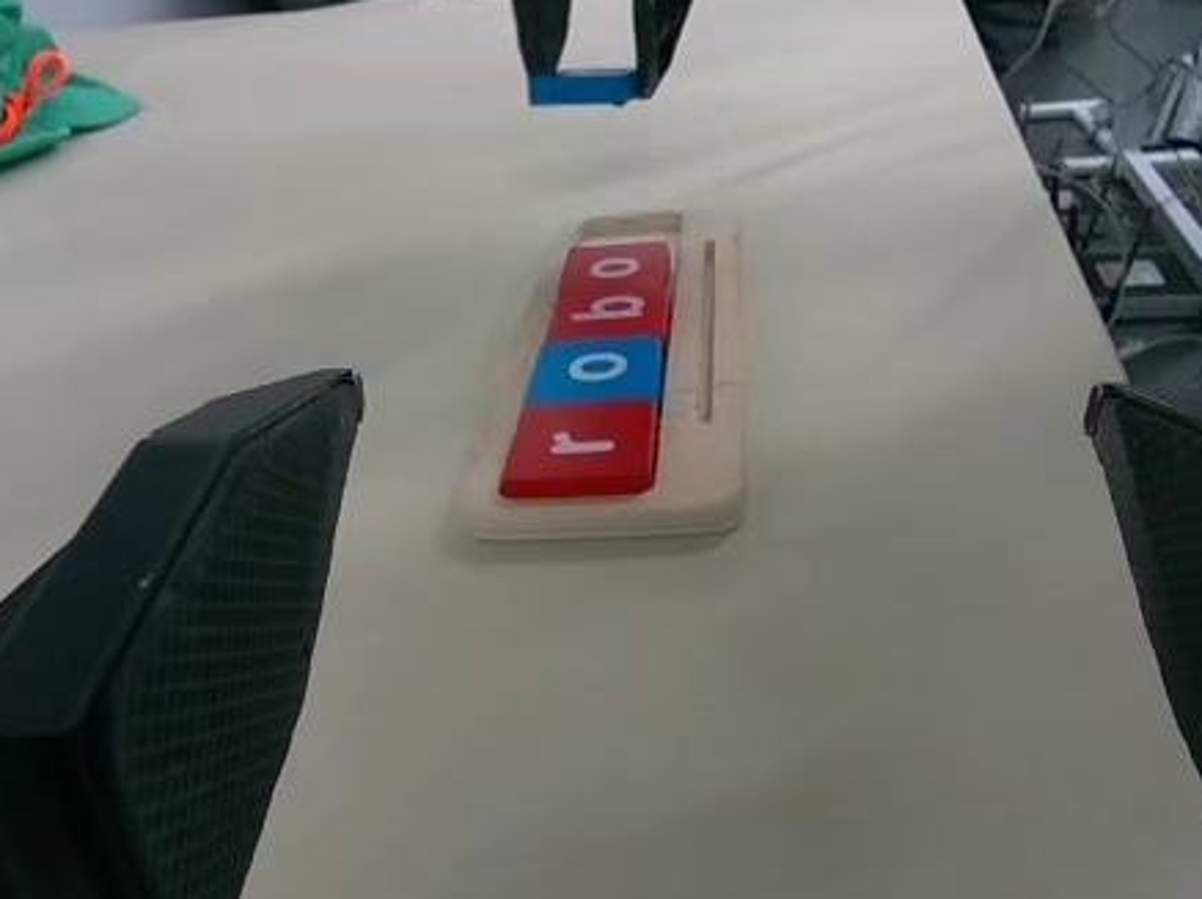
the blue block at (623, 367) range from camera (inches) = 10.1
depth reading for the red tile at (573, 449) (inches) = 8.9
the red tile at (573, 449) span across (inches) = 1.2
